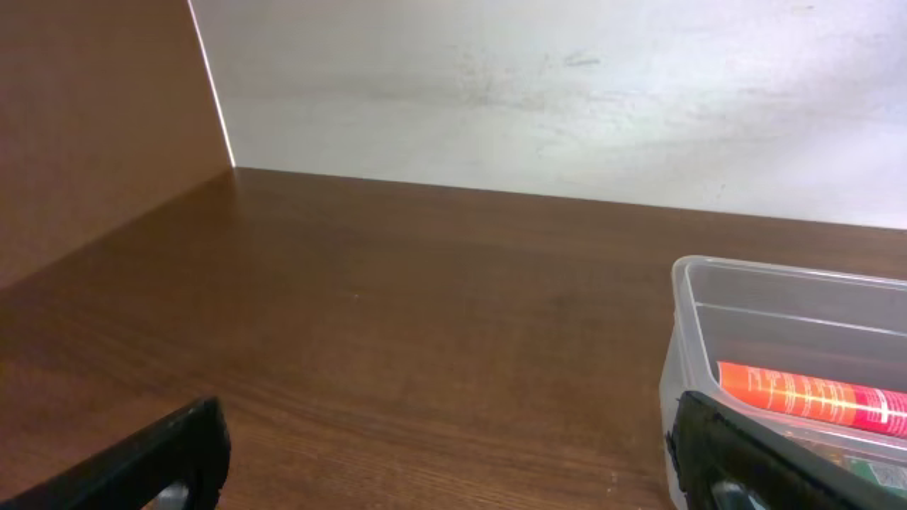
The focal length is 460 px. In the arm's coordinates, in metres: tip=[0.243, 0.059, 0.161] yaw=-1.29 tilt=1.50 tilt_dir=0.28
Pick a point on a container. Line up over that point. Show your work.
Container: pixel (788, 319)
Spot straight below the gripper: below the image
Offset right in the image ≈ 0.209 m
Offset up in the image ≈ 0.163 m
Image right, in the arm's axes = (cos(yaw), sin(yaw)) = (cos(-1.29), sin(-1.29)) = (0.277, -0.961)
Image up, in the arm's axes = (-sin(yaw), cos(yaw)) = (0.961, 0.277)
Move = offset right × image right + offset up × image up = 0.209 × (0.277, -0.961) + 0.163 × (0.961, 0.277) = (0.215, -0.156) m
New position = tip + move = (0.243, 0.059) + (0.215, -0.156) = (0.458, -0.097) m
Distance to move = √(0.215² + (-0.156)²) = 0.266 m
Lined up already (within 0.02 m)? 0.266 ≥ 0.02, so no
